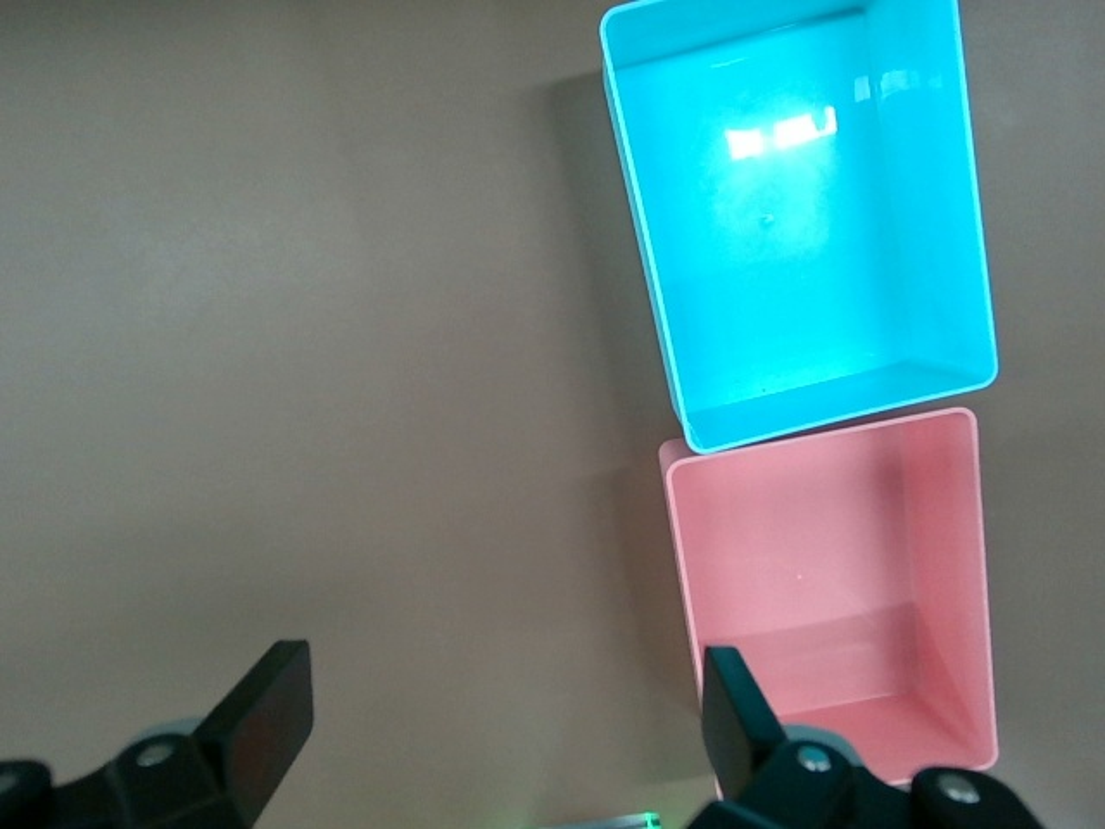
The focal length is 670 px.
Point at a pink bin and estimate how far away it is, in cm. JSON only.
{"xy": [831, 551], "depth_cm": 62.4}
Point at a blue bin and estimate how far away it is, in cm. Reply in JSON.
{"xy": [791, 133], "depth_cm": 55.7}
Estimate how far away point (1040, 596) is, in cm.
63.2
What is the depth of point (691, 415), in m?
0.593
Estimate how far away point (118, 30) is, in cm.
53.7
